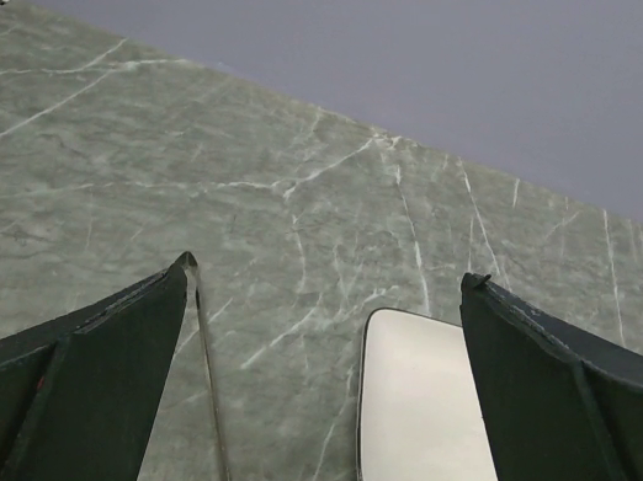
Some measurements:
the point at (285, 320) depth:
392 millimetres.
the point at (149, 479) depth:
297 millimetres.
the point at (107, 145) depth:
432 millimetres.
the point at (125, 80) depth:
486 millimetres.
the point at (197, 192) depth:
436 millimetres.
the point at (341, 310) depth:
415 millimetres.
